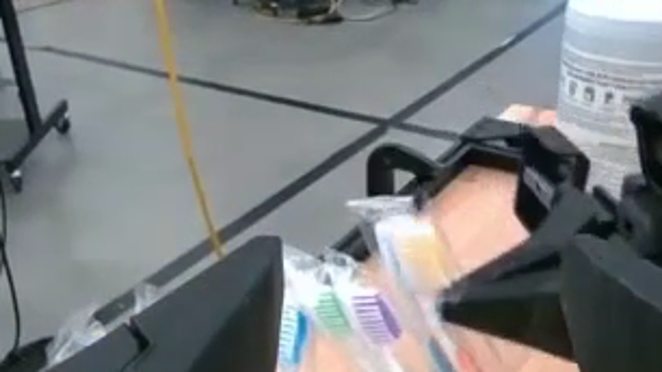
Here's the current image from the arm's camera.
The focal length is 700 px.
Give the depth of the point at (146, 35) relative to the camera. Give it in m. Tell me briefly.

Somewhere near 4.35 m.

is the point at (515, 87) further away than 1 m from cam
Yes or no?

yes

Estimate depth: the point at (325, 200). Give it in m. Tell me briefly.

Roughly 2.42 m.

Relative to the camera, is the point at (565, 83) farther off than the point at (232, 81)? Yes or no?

no

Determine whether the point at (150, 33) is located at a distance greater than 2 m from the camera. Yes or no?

yes

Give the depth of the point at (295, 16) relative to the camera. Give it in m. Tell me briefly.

It's about 4.55 m away.

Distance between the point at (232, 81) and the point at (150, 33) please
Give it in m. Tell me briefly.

I get 1.13 m.

